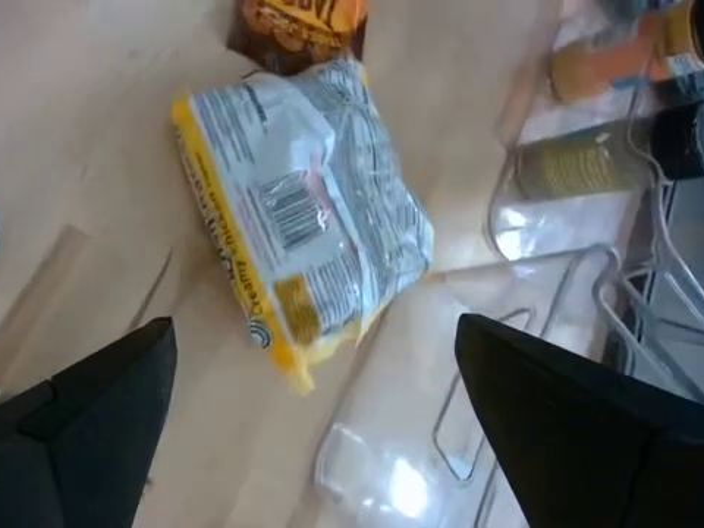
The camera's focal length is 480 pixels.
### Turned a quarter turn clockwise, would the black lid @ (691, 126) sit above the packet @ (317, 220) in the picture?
no

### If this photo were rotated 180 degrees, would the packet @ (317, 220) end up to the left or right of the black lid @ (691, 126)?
right

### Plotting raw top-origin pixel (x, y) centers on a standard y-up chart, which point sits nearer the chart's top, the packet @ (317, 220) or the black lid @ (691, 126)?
the packet

